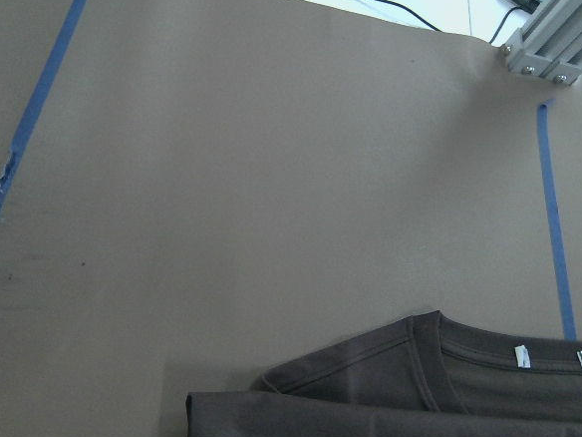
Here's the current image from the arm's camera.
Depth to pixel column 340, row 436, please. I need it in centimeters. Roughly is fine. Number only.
27

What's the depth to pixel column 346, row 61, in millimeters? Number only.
398

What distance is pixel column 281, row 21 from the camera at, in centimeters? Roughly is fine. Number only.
40

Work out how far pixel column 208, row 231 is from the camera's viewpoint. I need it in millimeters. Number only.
310

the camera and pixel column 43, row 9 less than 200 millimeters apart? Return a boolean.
False

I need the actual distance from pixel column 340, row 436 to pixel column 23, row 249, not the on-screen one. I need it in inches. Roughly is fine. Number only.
9

